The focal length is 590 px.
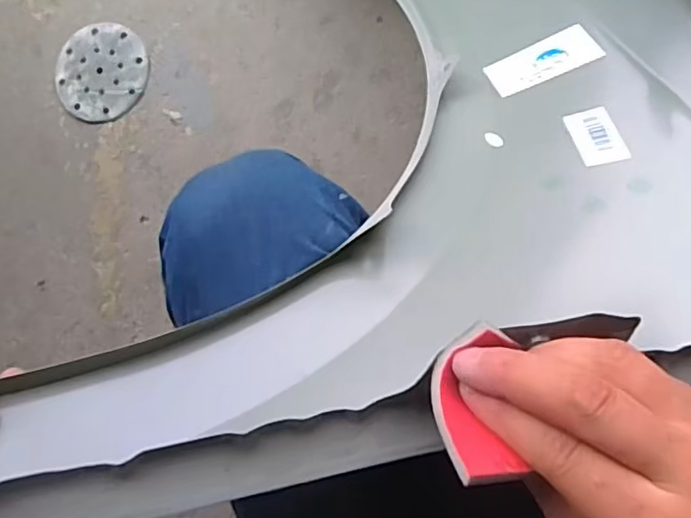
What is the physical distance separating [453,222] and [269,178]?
4.96 inches

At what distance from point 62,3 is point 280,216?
642 millimetres

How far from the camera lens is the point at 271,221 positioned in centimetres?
36.9

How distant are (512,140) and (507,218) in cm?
8.8

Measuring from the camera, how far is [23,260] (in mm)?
790

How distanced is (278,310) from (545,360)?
18.0 centimetres

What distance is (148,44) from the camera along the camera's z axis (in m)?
0.792

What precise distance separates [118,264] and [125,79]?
0.247m

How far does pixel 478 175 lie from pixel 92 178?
1.861ft

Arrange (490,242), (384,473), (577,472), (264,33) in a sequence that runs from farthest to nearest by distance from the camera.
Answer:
(264,33)
(490,242)
(384,473)
(577,472)

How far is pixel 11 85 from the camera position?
81.0 centimetres

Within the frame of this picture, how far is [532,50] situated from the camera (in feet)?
1.696

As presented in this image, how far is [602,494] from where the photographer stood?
0.643ft

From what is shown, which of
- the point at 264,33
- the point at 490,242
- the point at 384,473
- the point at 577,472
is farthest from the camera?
the point at 264,33

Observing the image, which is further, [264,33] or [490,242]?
[264,33]

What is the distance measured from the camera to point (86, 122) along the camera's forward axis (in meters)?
0.793

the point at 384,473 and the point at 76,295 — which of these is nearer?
the point at 384,473

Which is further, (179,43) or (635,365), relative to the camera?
(179,43)

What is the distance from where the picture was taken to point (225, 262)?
366mm

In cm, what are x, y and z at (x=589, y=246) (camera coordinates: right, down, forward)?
(15.3, -0.8, 37.3)

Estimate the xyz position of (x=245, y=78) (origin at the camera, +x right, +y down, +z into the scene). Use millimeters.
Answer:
(-131, -236, 775)

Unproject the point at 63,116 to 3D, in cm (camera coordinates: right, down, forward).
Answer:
(-38.0, -19.2, 79.9)

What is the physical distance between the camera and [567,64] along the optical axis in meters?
0.493
